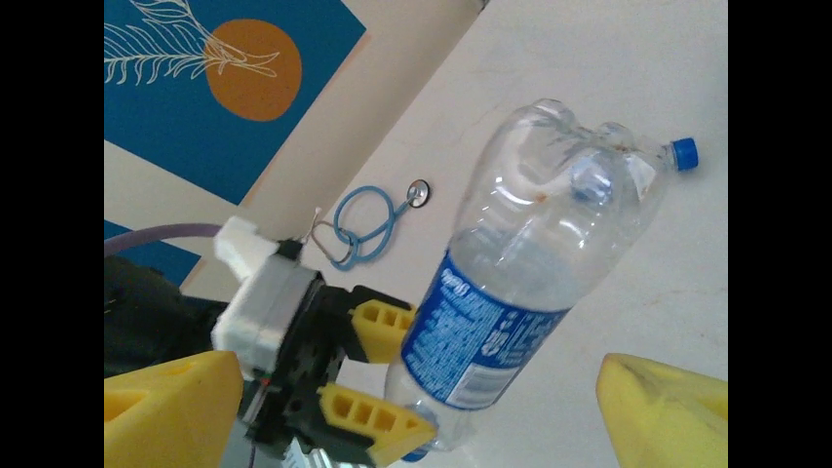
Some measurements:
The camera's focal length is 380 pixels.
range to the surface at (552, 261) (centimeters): 14.0
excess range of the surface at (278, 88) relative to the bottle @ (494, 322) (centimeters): 51.6
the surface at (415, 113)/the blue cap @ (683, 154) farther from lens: surface at (415, 113)
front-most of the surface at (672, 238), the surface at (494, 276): surface at (494, 276)
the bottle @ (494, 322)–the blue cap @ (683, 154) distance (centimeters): 32.1
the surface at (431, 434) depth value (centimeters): 20.4
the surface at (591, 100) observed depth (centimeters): 49.0
